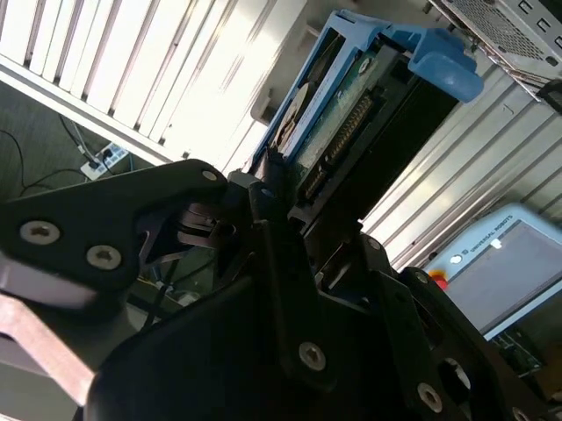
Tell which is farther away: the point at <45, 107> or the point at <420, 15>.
The point at <45, 107>.

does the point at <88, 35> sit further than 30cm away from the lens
Yes.

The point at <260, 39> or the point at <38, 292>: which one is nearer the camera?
The point at <38, 292>.

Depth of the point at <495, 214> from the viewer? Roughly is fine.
Around 52cm.

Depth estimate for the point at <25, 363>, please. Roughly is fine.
Around 7cm.

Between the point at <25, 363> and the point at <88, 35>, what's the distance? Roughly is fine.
Around 50cm.

